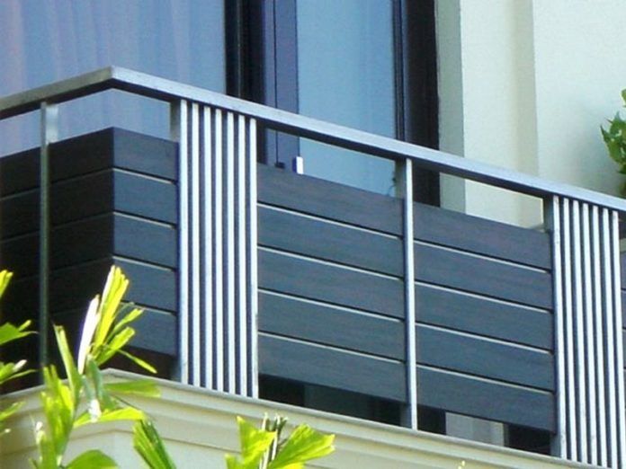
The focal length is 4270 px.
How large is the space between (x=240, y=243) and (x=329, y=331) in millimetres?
749

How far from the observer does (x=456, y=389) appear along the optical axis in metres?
15.4

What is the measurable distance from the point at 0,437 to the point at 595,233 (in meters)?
3.90

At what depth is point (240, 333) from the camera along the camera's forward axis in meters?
13.9

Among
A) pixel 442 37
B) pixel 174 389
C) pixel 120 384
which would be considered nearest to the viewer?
pixel 120 384

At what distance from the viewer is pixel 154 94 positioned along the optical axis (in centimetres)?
1352

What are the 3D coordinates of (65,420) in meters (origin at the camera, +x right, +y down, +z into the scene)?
(-0.48, 0.36, 8.23)

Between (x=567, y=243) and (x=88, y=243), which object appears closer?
(x=88, y=243)

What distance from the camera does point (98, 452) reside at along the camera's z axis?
854cm

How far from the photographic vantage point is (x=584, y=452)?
16.0 metres

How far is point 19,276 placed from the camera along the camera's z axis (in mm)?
13820

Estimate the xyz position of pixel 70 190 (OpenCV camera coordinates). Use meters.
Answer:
(-0.77, -0.14, 13.64)

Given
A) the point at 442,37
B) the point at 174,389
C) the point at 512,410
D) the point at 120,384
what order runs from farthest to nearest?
the point at 442,37, the point at 512,410, the point at 174,389, the point at 120,384

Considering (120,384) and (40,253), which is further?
(40,253)

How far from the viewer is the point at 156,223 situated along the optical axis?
13562 mm

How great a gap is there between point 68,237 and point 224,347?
63 cm

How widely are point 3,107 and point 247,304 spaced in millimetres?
1042

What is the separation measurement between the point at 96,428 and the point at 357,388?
2.02m

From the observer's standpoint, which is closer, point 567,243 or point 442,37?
point 567,243

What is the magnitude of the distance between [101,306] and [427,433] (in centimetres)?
595

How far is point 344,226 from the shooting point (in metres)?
15.0

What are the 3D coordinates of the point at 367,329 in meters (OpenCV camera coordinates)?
(0.19, 0.33, 14.91)

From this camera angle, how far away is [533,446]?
1755 cm
